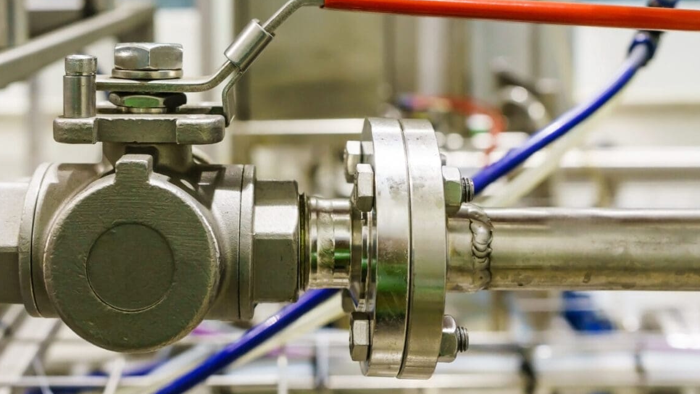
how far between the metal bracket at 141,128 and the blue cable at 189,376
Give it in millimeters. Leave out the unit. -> 191
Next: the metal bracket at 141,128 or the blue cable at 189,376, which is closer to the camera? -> metal bracket
